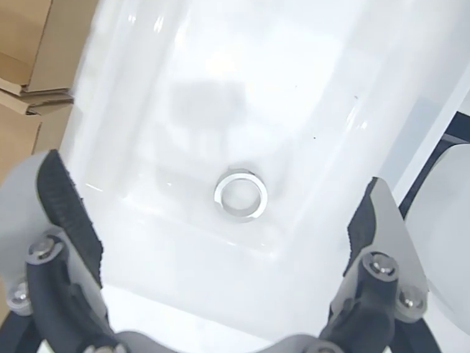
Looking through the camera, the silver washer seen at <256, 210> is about 273 millimeters away.
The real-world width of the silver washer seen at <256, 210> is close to 51 millimeters.
